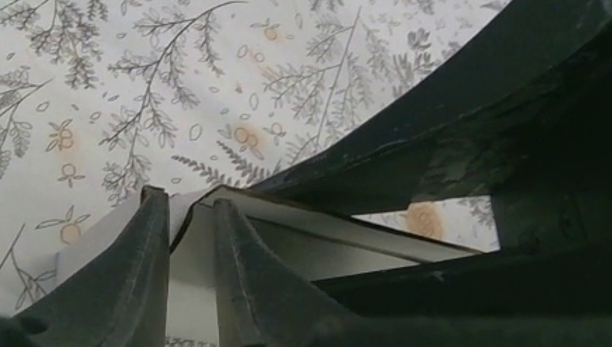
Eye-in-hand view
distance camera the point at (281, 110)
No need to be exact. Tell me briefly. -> I'd estimate 13 in.
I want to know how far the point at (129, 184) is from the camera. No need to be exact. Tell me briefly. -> Roughly 10 in from the viewpoint.
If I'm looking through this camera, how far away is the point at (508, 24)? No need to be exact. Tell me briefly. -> 5 in.
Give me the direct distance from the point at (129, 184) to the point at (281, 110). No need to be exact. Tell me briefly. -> It comes to 4 in.
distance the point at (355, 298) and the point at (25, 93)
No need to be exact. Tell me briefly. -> Estimated: 7 in.
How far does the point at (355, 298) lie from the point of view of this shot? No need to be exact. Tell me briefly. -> 6 in, roughly.
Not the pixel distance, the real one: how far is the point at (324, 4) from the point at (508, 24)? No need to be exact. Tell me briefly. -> Around 11 in.
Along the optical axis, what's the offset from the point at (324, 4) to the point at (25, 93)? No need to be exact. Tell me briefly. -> Around -6 in, I think.
